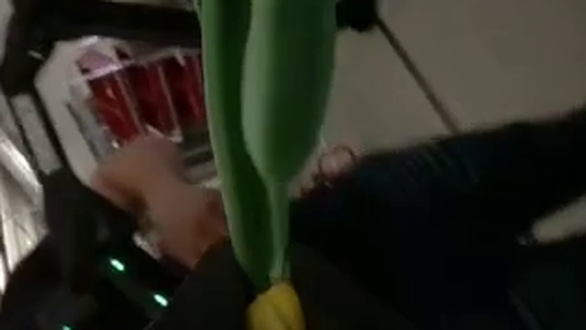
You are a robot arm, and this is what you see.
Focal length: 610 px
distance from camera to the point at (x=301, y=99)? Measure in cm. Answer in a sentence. The z-distance from the camera to the point at (x=301, y=99) is 11.0 cm.
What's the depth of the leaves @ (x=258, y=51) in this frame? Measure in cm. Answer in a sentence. Relative to the camera, the leaves @ (x=258, y=51) sit at a depth of 10.7 cm.
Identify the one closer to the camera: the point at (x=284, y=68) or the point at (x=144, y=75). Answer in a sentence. Of the point at (x=284, y=68) and the point at (x=144, y=75), nearest the camera position is the point at (x=284, y=68).
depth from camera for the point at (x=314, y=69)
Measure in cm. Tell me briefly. The camera depth at the point at (x=314, y=69) is 11.1 cm.
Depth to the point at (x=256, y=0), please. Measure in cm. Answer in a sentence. The distance between the lens and the point at (x=256, y=0) is 10.6 cm.
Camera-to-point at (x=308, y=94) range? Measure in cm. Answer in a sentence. The z-distance from the camera to the point at (x=308, y=94) is 11.1 cm.
